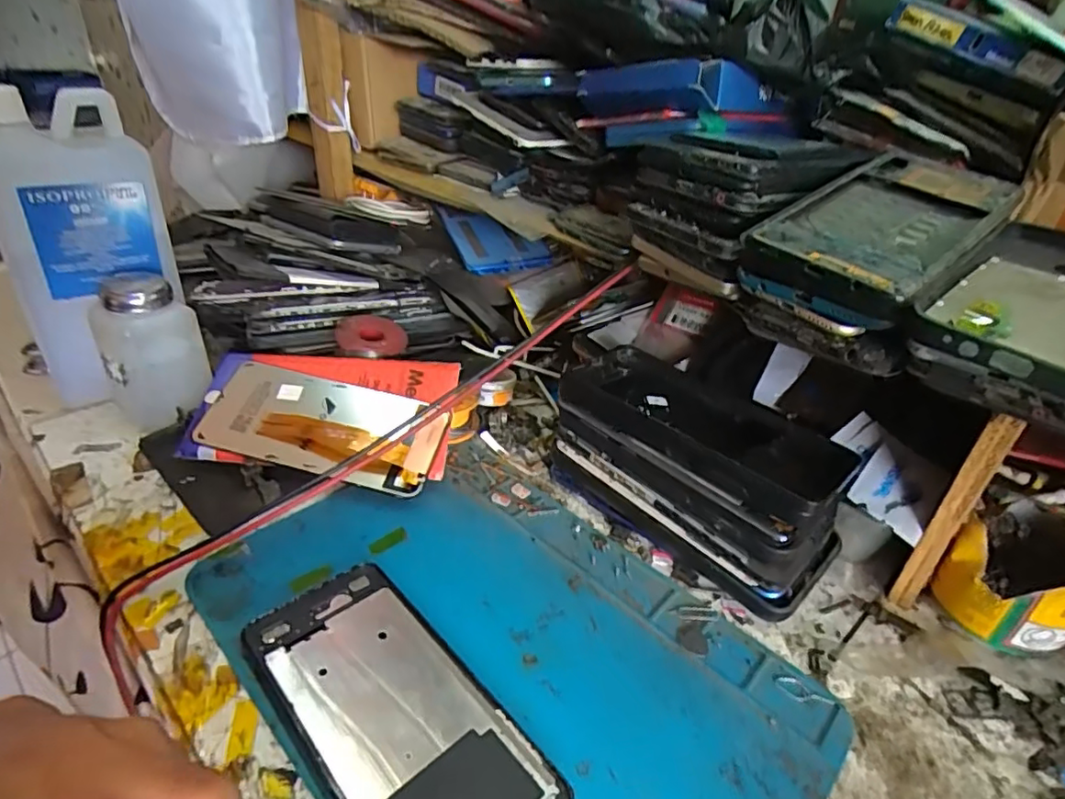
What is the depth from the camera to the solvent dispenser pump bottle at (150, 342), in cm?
41.9
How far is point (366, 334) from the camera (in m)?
0.449
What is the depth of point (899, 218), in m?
0.278
